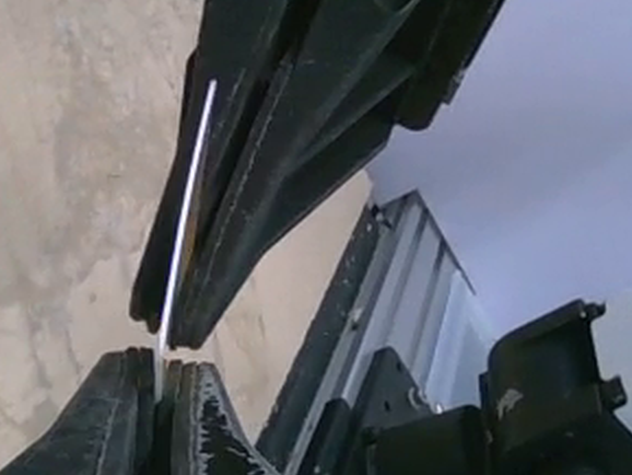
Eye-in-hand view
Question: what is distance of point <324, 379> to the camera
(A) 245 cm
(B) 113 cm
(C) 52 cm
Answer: C

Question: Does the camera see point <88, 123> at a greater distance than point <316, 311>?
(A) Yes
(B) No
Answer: B

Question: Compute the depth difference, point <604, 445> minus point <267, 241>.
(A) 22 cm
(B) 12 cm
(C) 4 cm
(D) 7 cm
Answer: A

